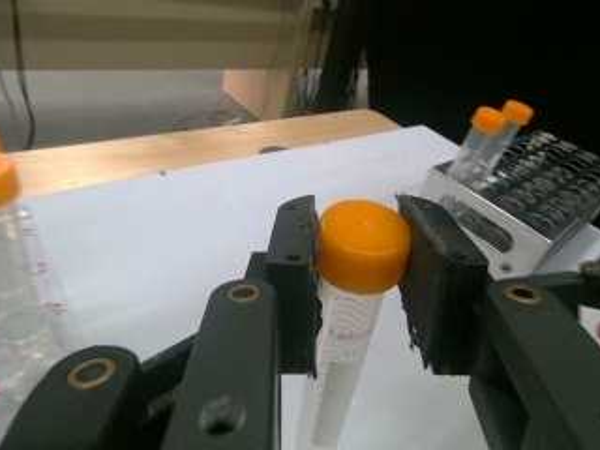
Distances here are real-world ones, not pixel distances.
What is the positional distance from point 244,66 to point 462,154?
4.813 ft

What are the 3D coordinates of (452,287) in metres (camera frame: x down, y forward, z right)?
(0.012, 0.074, 0.028)

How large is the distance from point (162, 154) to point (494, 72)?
3.154ft

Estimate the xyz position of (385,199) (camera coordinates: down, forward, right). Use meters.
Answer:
(-0.025, 0.405, 0.086)

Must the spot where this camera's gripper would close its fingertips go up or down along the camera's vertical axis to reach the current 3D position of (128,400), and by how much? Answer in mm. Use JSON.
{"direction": "down", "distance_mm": 17}

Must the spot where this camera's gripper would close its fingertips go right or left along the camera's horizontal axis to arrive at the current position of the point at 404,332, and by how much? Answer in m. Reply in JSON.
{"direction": "right", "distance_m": 0.057}

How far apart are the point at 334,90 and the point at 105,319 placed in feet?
4.565

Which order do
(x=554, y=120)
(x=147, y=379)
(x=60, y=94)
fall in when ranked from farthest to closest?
(x=60, y=94)
(x=554, y=120)
(x=147, y=379)

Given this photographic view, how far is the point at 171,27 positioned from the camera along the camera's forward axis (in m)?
1.381

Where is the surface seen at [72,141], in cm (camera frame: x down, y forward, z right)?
(-31.6, 155.6, -86.1)

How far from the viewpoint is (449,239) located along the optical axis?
8.1 centimetres

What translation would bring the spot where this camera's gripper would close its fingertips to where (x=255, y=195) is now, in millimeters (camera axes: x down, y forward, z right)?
(-32, 251, -53)

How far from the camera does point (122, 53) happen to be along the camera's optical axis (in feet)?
4.415

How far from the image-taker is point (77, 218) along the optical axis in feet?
0.965

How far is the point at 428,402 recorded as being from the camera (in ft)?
0.776

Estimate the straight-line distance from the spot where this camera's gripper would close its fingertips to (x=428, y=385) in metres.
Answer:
0.175

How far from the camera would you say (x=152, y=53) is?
4.585 feet

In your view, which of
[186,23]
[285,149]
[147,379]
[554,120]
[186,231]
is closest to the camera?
[147,379]

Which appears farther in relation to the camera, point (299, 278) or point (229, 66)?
point (229, 66)

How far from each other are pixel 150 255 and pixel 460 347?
0.797 ft

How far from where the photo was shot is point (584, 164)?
39.4cm

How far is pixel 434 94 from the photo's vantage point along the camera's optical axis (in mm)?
1238

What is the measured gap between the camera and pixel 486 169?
0.312 m

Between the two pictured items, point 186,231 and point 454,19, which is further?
point 454,19

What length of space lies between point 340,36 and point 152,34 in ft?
2.070

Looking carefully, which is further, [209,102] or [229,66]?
[209,102]

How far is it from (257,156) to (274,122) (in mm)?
136
